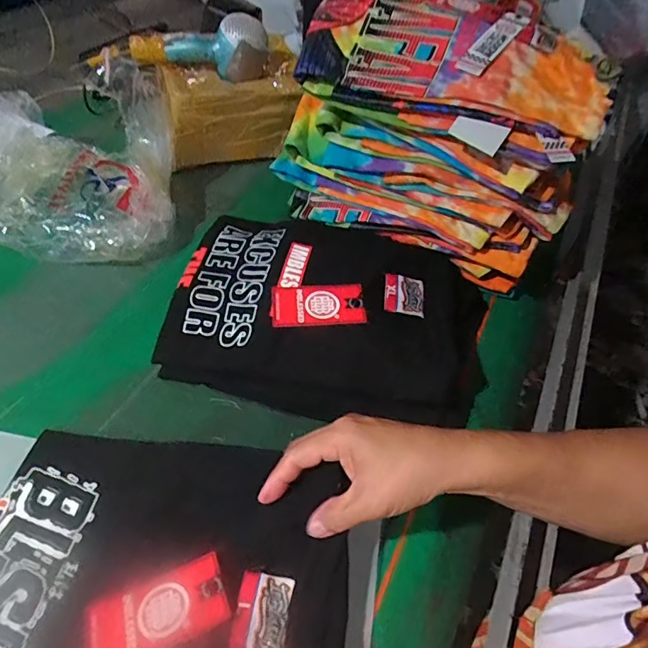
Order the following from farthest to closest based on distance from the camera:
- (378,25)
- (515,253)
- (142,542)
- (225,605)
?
(515,253)
(378,25)
(142,542)
(225,605)

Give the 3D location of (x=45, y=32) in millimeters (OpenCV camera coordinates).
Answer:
(-554, -578, 952)

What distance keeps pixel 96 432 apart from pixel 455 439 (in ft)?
1.030

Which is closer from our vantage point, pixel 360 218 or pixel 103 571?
pixel 103 571

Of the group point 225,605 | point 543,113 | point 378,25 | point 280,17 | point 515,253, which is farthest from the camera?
point 280,17

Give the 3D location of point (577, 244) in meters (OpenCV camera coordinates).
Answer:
(0.402, -0.126, 0.761)

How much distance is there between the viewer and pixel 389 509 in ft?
1.025

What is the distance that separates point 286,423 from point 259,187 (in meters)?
0.391

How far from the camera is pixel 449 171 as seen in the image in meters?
0.496

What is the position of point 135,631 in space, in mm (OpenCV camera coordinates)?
(-123, 201, 314)

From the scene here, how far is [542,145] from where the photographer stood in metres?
0.440

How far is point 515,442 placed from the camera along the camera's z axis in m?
0.334

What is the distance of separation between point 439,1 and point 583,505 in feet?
1.549

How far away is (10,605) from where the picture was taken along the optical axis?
1.082 ft

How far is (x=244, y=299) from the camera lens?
1.569ft

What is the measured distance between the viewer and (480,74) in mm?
451

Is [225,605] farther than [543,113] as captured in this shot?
No

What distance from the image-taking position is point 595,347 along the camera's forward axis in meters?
1.785

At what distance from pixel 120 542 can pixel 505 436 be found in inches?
11.62

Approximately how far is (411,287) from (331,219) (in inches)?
5.90

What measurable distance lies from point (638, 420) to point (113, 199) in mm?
1792

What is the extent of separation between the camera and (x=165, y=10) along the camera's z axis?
123.6 cm

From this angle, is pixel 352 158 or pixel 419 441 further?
pixel 352 158
